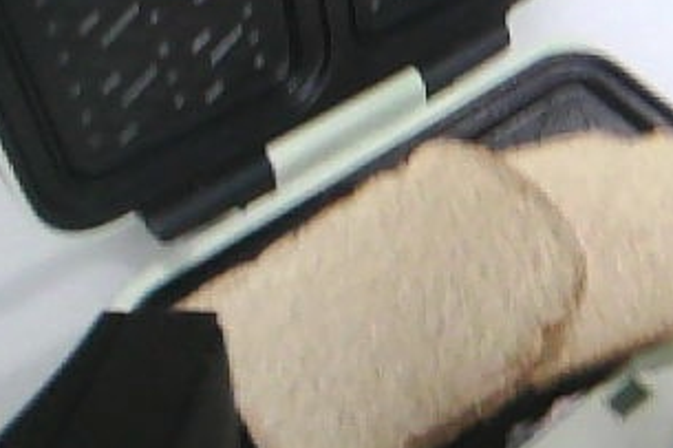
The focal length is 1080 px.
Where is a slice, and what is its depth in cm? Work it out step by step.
Position in the image: (400, 316)
Opposite edges: (249, 432), (567, 229)
Size in pixels = √((567 − 249)² + (432 − 229)²) = 377 px
Physical size ≈ 12.9 cm
Distance from the camera = focal length × physical size ÷ size in pixels = 1080 × 12.9 ÷ 377 = 37.0 cm
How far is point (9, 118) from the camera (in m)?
0.349
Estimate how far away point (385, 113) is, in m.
0.467
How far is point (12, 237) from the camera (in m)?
0.489
